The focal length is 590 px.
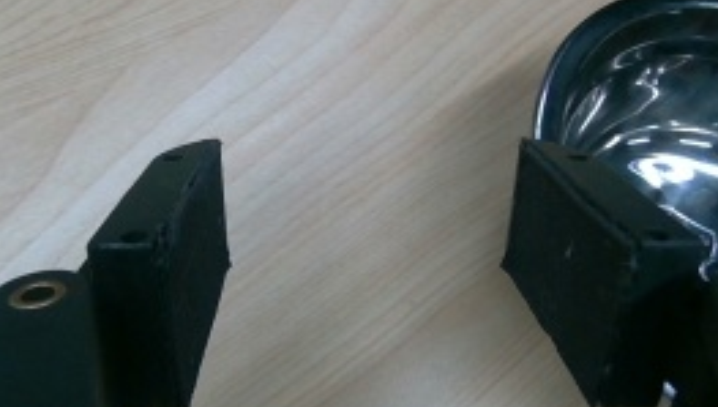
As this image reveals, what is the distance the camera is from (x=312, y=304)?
173 mm

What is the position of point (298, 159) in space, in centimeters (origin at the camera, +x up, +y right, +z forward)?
(1.4, -2.0, 19.1)

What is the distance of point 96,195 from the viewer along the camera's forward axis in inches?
6.93

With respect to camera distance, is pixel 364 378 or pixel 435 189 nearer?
pixel 364 378

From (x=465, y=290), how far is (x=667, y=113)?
92 mm

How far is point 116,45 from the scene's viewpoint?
0.648 feet

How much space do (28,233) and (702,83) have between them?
21.6 centimetres

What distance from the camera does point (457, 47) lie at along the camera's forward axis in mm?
221

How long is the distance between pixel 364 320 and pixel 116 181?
86 millimetres

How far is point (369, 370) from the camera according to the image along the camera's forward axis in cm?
16.8

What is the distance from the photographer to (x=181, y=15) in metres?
0.207

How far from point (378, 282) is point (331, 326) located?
2.0cm

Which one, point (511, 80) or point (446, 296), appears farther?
point (511, 80)

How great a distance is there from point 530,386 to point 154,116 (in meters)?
0.143

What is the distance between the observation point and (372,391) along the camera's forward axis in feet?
0.545

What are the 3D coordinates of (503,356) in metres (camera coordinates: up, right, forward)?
(-0.045, 0.043, 0.177)

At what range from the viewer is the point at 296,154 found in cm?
19.2

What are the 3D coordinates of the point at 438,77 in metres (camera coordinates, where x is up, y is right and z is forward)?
(0.045, 0.028, 0.214)

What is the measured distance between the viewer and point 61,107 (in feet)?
0.608

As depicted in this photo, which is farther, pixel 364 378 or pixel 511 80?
pixel 511 80

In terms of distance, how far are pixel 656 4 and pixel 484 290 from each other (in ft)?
0.336
